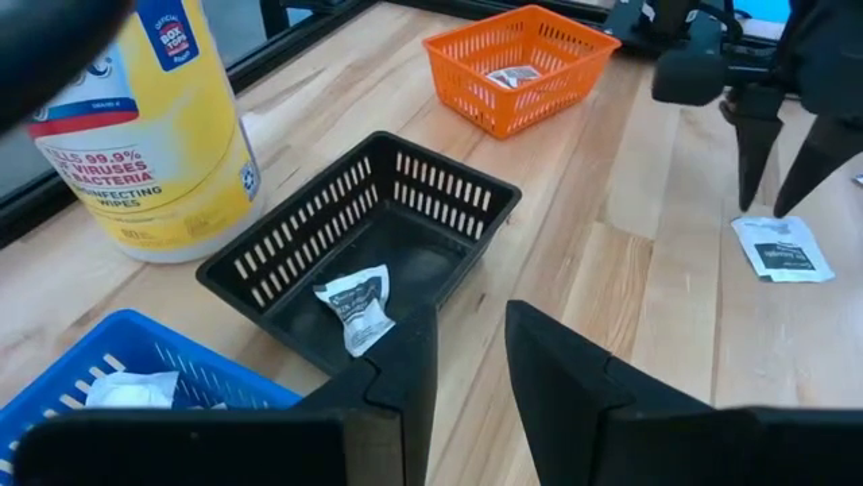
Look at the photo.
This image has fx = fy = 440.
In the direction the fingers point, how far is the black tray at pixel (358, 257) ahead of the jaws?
~18.5 cm.
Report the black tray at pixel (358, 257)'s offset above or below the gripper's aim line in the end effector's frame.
5.4 cm down.
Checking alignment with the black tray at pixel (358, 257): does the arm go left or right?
Left.
